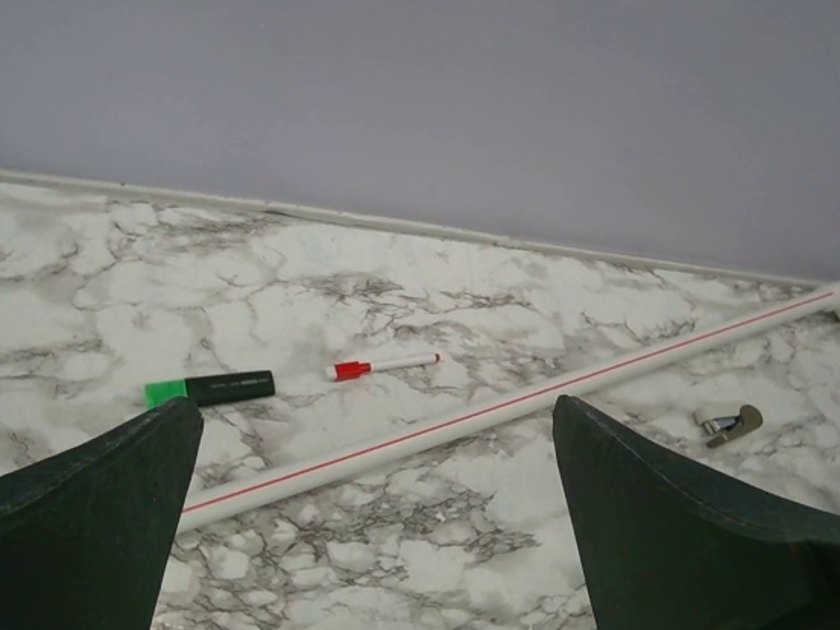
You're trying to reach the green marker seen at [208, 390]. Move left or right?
My answer: left.
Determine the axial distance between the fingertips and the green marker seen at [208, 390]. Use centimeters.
Roughly 20.2 cm ahead of the tips.
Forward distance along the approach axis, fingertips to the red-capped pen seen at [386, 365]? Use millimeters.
Looks like 257 mm.
